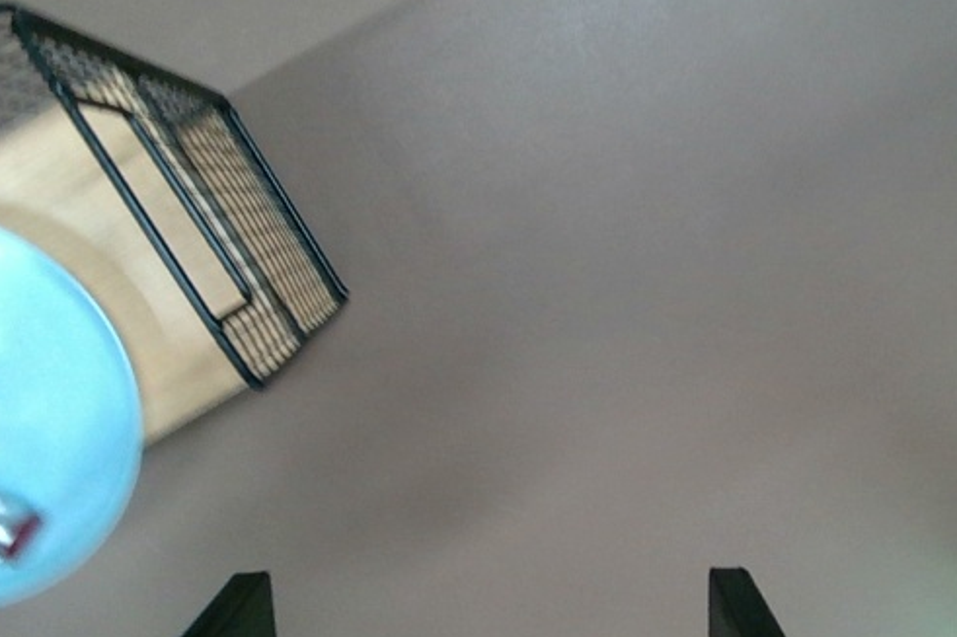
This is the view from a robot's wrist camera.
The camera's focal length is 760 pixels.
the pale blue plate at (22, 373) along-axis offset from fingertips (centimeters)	19
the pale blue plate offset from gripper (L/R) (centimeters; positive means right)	-23
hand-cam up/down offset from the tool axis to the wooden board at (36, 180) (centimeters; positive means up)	10
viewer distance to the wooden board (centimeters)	34
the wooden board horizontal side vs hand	left
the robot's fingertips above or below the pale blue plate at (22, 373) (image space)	below
